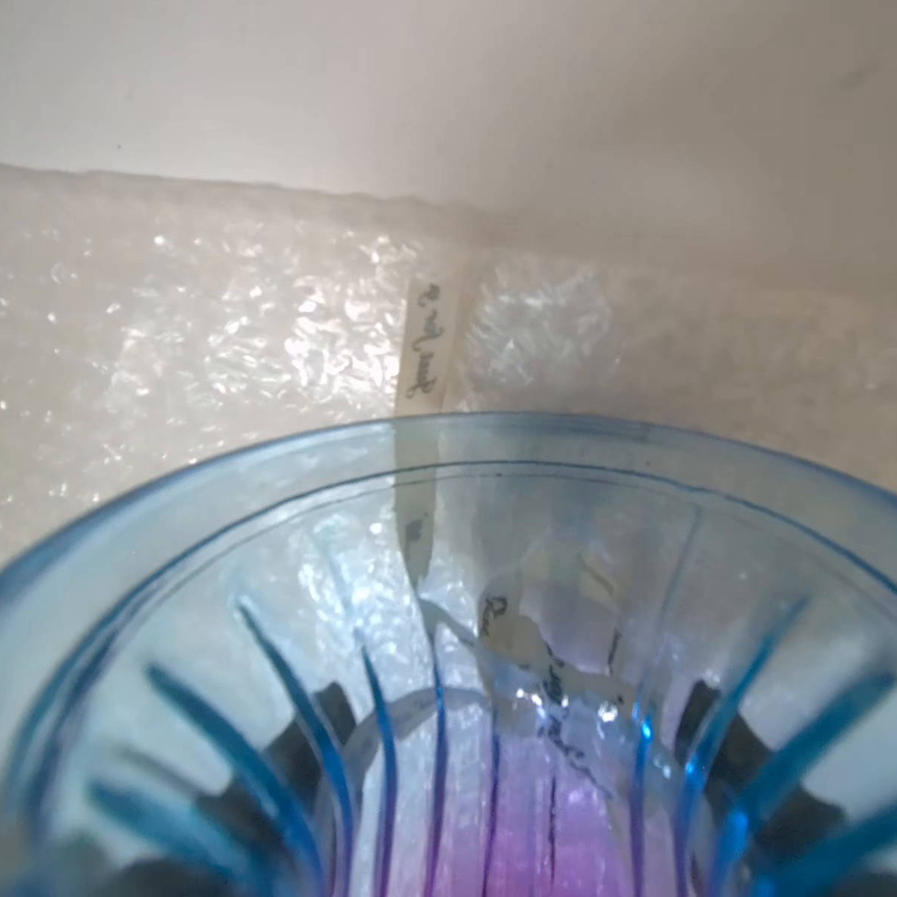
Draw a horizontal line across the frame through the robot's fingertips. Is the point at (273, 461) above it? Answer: Yes.
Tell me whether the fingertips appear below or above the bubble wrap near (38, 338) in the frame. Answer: Below.
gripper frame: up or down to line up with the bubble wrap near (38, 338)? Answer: up
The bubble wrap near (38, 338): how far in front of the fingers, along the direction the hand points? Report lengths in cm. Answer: 6.5
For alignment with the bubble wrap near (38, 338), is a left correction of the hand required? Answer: Yes.
